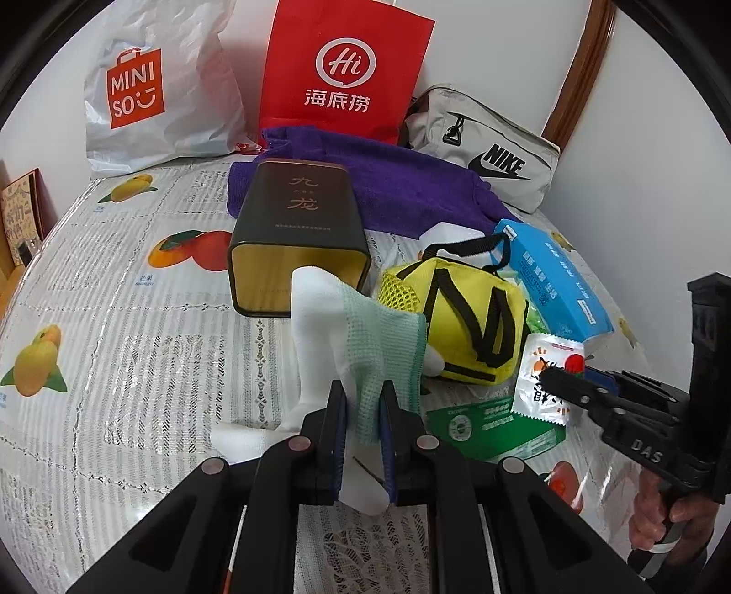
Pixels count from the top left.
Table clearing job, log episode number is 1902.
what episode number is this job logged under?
It's logged under episode 1902.
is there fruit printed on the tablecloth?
Yes, the tablecloth has fruit printed on it.
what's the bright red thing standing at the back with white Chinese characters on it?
a red bag
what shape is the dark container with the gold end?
It's a rectangular box shape with rounded corners.
How far is the dark tin at (297, 219) to the packet at (543, 365) (centimeters)?
19.3 cm
